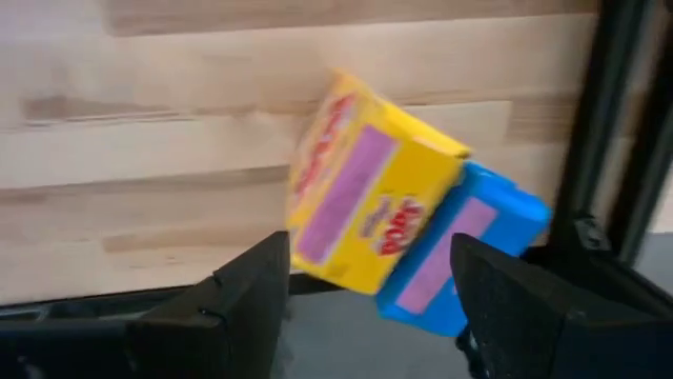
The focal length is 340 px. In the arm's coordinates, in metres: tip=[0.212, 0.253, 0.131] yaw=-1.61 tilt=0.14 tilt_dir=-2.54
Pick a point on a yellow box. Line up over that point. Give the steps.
Yellow box: at (367, 200)
Going straight down, the gripper lands at: (365, 208)
Gap right in the image ≈ 0.000 m
Gap up in the image ≈ 0.003 m
Image right, in the arm's axes = (cos(yaw), sin(yaw)) = (cos(-1.61), sin(-1.61)) = (-0.039, -0.999)
Image up, in the arm's axes = (-sin(yaw), cos(yaw)) = (0.999, -0.039)
Move = gap right * image right + gap up * image up = 0.000 * (-0.039, -0.999) + 0.003 * (0.999, -0.039) = (0.003, 0.000) m
Goal = tip + move = (0.212, 0.253) + (0.003, 0.000) = (0.215, 0.253) m
Distance to move = sqrt(0.003^2 + 0.000^2) = 0.003 m
Lined up to begin with (within 0.02 m)? 0.003 < 0.02, so yes
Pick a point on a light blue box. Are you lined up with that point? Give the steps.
Light blue box: at (503, 223)
Going straight down, the gripper lands at: (365, 208)
Gap right in the image ≈ 0.053 m
Gap up in the image ≈ -0.006 m
Image right, in the arm's axes = (cos(yaw), sin(yaw)) = (cos(-1.61), sin(-1.61)) = (-0.039, -0.999)
Image up, in the arm's axes = (-sin(yaw), cos(yaw)) = (0.999, -0.039)
Move = gap right * image right + gap up * image up = 0.053 * (-0.039, -0.999) + (-0.006) * (0.999, -0.039) = (-0.008, -0.053) m
Goal = tip + move = (0.212, 0.253) + (-0.008, -0.053) = (0.204, 0.200) m
Distance to move = sqrt((-0.008)^2 + (-0.053)^2) = 0.054 m
Lined up (within 0.02 m)? 0.054 >= 0.02, so no
